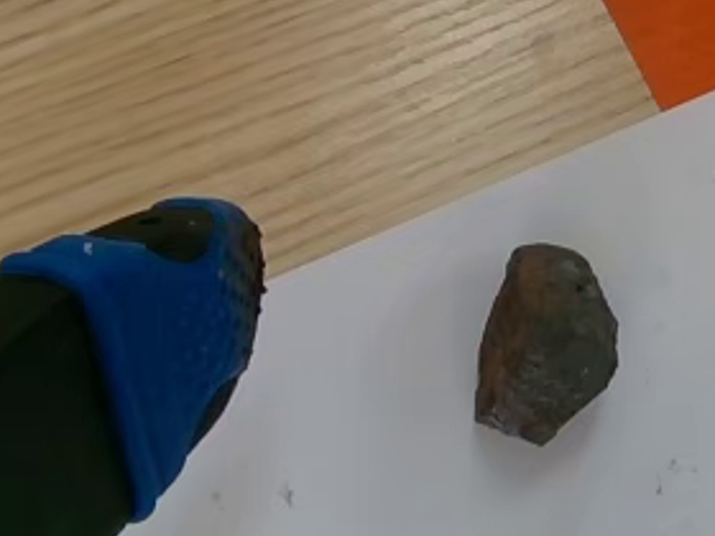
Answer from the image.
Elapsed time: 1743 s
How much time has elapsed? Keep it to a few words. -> 1743 seconds.
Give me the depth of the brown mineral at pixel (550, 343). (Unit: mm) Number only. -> 130
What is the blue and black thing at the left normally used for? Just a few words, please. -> Gripping and picking up objects.
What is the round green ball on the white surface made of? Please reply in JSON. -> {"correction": "There is no round green ball on the white surface; the object there is an angular, dark grey-brown lump that looks like a rock."}
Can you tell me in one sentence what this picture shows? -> A dark, angular rock rests on a white surface beside light wood grain, with a blue and black gripper finger at the left and a bit of orange in the top right corner.
